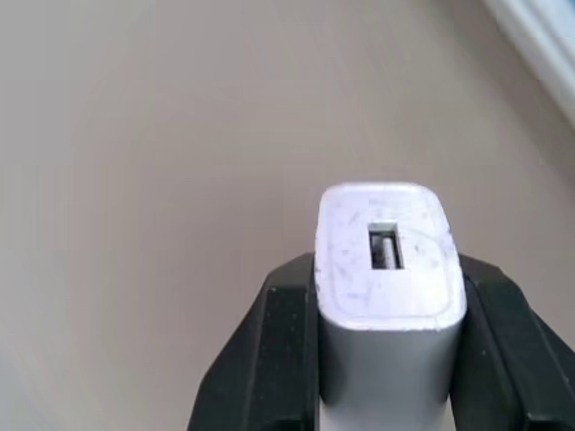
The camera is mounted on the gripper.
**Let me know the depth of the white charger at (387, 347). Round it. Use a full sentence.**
The camera is separated from the white charger at (387, 347) by 7cm.

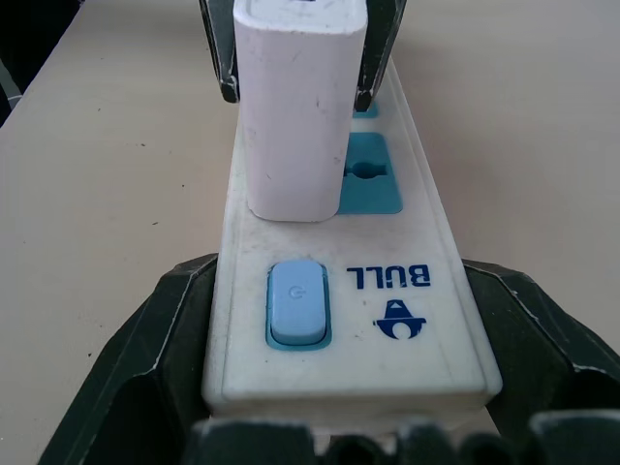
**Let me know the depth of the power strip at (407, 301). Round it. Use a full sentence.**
The camera is separated from the power strip at (407, 301) by 8cm.

